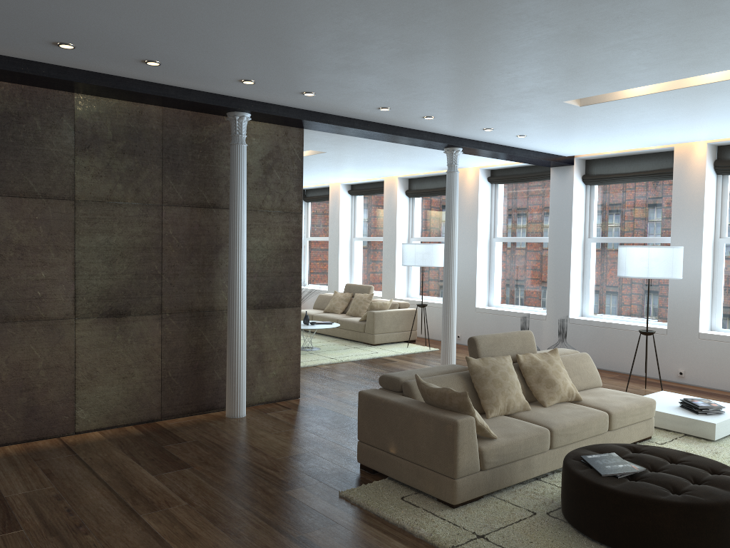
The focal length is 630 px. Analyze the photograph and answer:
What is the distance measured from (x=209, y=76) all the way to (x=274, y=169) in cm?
158

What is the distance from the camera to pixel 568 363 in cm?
575

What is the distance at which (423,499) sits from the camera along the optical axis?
413 cm

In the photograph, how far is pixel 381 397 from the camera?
452 cm

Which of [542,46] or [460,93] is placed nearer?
[542,46]

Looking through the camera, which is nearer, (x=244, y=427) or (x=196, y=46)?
(x=196, y=46)

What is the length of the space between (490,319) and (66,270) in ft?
22.6

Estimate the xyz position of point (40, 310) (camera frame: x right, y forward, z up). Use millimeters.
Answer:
(-2674, 5218, -303)

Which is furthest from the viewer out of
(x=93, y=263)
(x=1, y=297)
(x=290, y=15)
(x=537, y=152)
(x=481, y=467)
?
(x=537, y=152)

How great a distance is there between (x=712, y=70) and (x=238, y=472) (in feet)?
15.0

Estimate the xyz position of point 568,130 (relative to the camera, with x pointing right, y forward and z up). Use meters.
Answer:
(2.28, 7.09, 1.60)

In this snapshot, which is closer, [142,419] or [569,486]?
[569,486]

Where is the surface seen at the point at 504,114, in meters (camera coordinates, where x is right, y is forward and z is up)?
(1.39, 6.29, 1.59)

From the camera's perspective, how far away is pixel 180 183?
5914mm

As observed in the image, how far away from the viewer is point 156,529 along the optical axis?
3661 millimetres

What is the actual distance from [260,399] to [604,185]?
19.2ft

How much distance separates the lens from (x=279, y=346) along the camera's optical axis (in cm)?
667

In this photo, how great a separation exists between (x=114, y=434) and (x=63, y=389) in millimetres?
579

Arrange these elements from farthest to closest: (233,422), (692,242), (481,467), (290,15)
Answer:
(692,242)
(233,422)
(481,467)
(290,15)

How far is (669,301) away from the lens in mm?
8112

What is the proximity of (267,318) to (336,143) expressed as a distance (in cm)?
280

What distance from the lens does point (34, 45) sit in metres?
4.34

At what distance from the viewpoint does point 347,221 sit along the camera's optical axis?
13.7 m
